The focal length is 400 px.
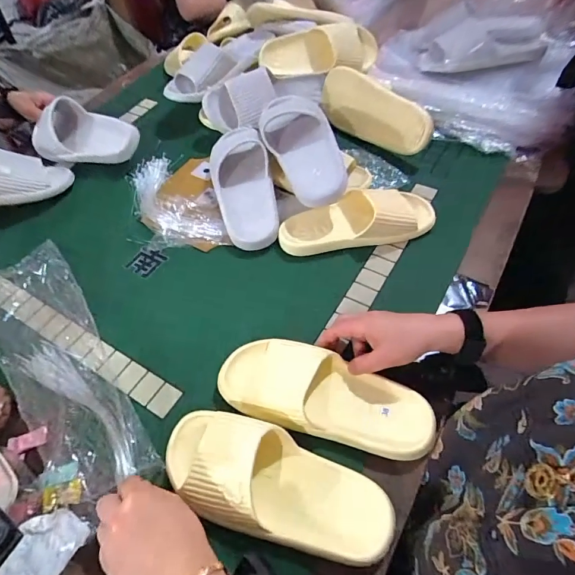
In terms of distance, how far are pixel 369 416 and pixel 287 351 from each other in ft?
0.399

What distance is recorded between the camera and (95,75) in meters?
1.318

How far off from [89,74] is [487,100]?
122.6 cm

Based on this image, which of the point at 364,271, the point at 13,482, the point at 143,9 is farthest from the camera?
the point at 143,9

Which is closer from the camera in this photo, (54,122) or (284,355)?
(284,355)

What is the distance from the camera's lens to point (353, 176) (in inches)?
27.03

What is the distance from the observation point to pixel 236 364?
489mm

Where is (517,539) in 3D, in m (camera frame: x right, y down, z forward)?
(0.140, 0.153, 0.241)

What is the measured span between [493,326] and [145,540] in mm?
407

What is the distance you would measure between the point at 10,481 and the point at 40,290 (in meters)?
0.291

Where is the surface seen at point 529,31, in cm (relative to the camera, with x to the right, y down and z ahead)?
(50.2, -53.1, 82.2)

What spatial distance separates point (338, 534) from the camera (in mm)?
391

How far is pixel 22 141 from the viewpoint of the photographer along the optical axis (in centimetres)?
98.0

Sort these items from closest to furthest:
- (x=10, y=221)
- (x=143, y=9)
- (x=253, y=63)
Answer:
(x=10, y=221), (x=253, y=63), (x=143, y=9)

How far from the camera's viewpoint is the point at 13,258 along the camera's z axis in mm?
674

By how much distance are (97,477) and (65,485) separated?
1.53 inches

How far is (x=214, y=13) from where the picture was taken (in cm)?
128.4

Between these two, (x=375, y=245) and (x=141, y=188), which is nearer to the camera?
(x=375, y=245)

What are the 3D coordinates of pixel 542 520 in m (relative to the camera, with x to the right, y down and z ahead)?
(0.152, 0.139, 0.237)

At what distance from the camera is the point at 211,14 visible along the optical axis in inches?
50.39

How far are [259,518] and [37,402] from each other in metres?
0.313

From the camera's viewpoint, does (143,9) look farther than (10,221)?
Yes

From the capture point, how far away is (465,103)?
75.2cm
